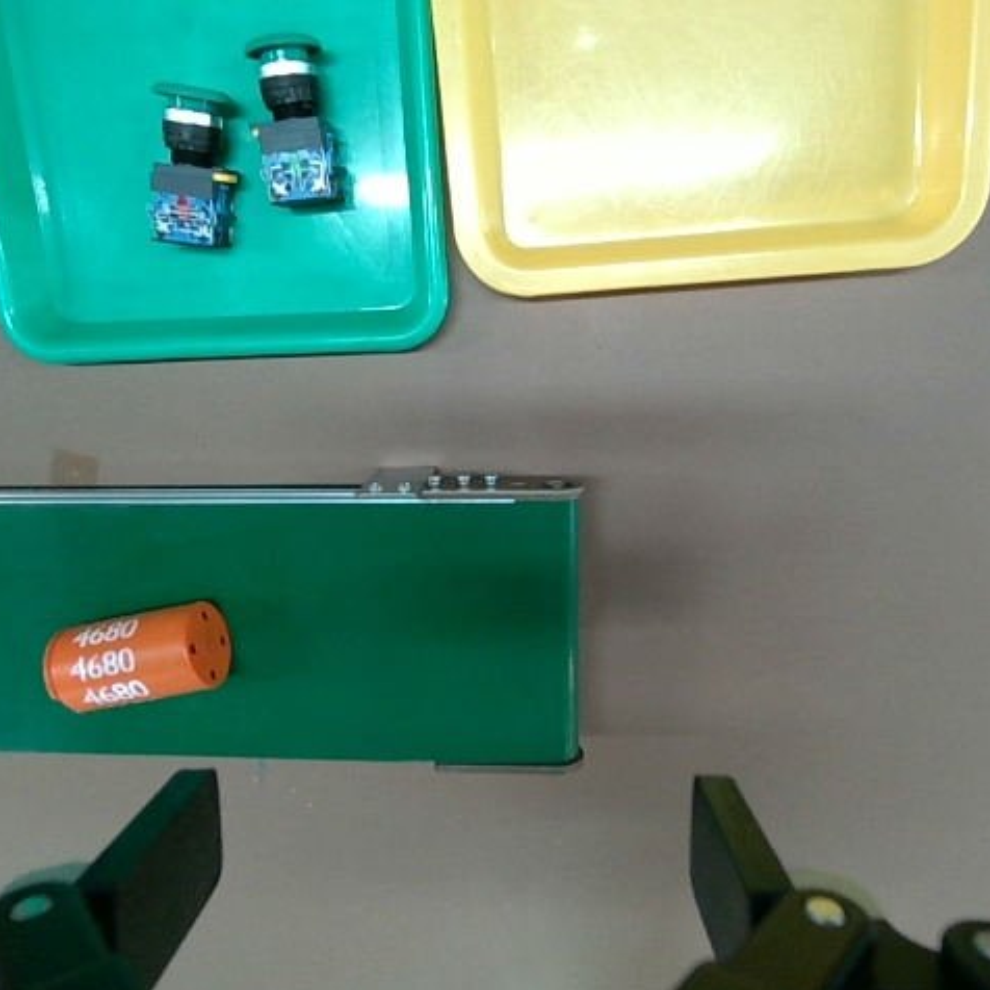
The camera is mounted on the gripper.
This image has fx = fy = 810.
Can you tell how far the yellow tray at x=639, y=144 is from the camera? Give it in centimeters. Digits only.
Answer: 41.9
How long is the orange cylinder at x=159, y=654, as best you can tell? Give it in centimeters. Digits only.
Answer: 9.4
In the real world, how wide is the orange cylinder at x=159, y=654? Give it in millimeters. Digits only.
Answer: 44
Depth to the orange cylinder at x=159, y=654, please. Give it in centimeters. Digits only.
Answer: 40.1
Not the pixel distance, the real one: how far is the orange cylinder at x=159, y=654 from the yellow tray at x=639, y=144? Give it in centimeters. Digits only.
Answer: 35.9
